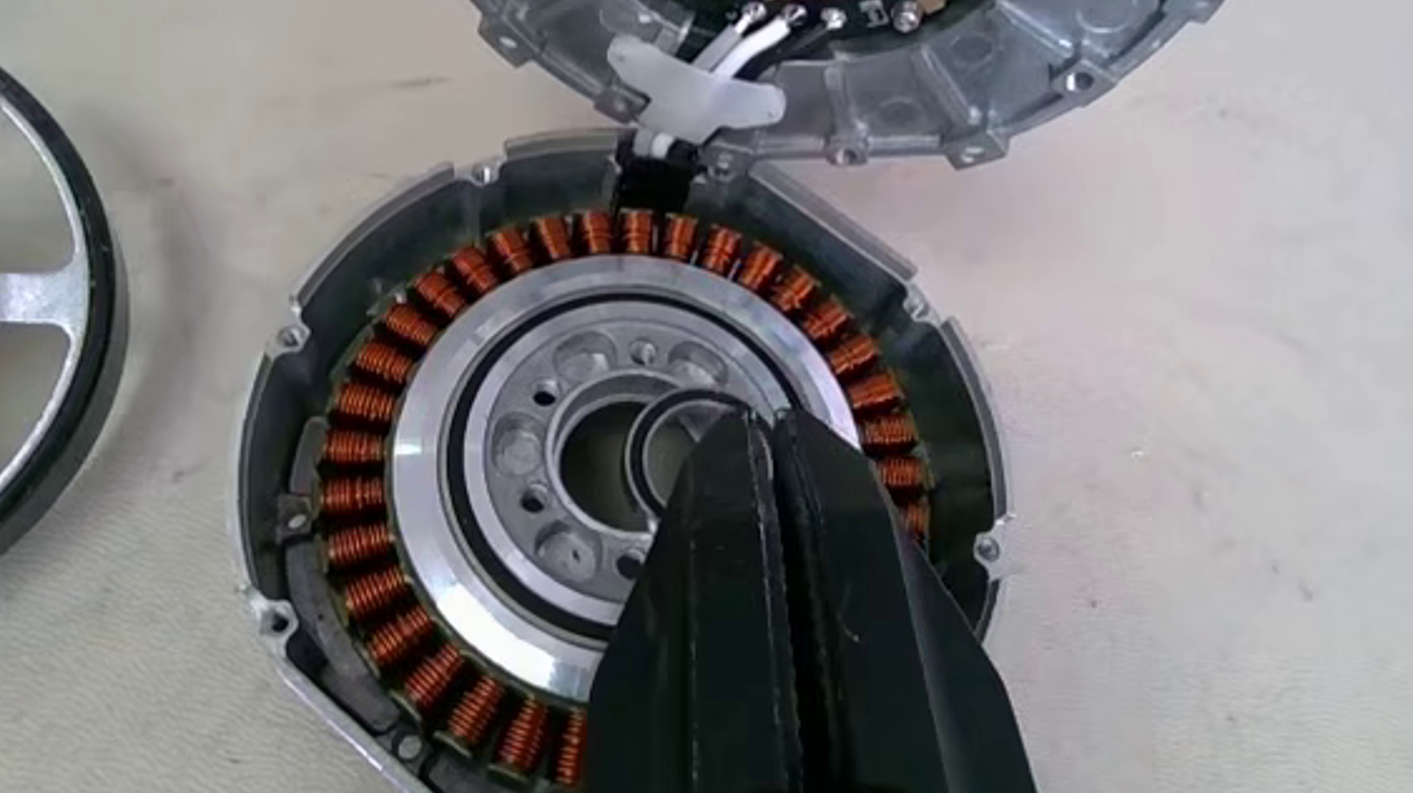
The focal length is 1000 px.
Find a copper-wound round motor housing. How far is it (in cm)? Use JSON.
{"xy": [442, 568], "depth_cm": 11.0}
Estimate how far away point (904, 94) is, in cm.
12.2
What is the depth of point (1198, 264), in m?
0.18
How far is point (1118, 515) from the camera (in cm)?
15.1
